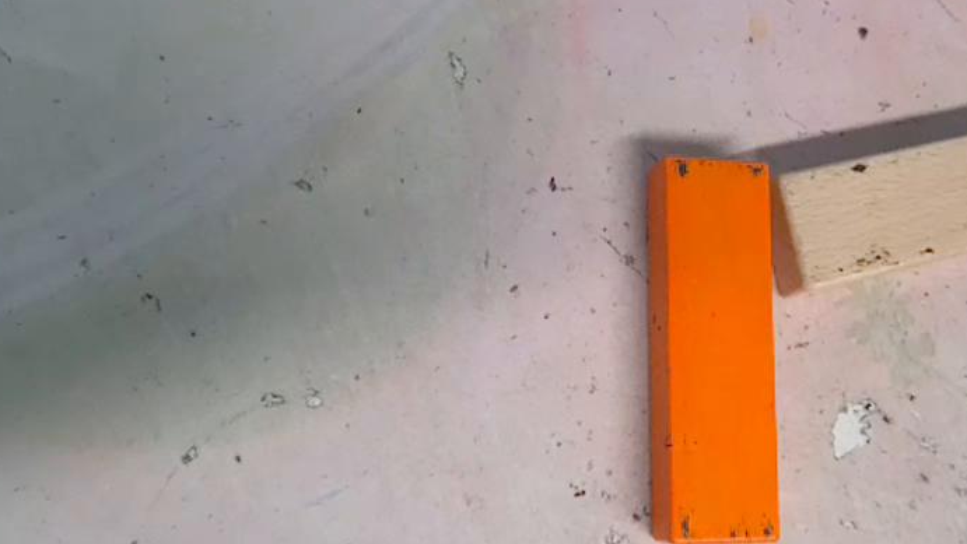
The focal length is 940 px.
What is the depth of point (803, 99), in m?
0.26
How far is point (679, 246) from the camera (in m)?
0.23
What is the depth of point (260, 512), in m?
0.21
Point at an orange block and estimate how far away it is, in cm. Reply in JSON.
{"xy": [706, 199], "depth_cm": 23.2}
